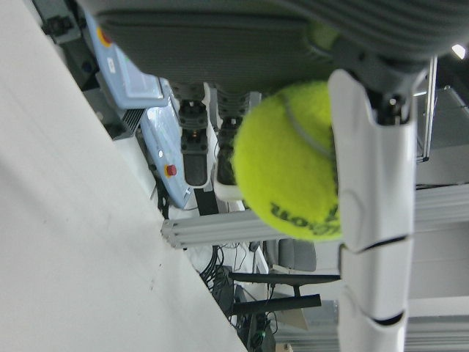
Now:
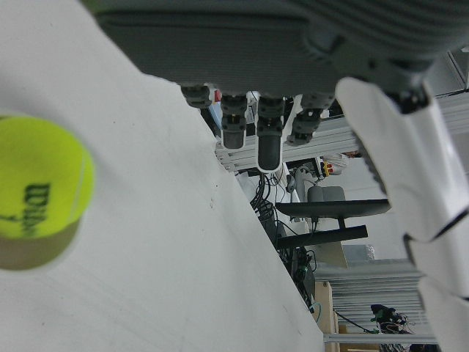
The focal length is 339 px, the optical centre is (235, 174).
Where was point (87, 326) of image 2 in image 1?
out of view
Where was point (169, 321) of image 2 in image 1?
out of view
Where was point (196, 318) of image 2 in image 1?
out of view
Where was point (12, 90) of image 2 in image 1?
out of view
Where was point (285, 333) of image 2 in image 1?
out of view
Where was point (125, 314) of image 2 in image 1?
out of view
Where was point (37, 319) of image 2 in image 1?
out of view
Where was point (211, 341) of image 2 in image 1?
out of view
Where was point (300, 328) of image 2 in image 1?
out of view
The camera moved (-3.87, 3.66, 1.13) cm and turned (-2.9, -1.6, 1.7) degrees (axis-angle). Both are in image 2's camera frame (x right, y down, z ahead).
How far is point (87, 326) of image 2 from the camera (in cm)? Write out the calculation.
Same point in image 1: out of view, so can't triangulate
Depth ≈ 34.5 cm
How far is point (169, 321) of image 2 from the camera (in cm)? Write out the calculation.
Same point in image 1: out of view, so can't triangulate
Depth ≈ 47.8 cm
